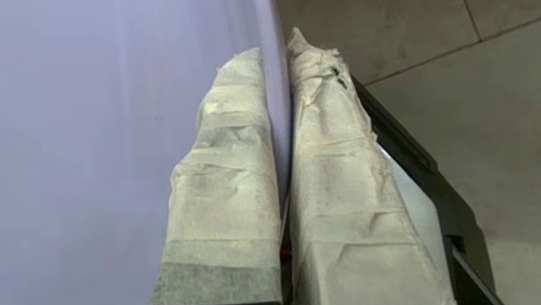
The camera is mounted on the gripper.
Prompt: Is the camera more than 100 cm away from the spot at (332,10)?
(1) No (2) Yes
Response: 1

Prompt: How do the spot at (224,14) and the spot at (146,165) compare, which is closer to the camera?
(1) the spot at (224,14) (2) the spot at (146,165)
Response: 1

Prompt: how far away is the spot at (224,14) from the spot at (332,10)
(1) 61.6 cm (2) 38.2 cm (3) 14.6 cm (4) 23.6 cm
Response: 1

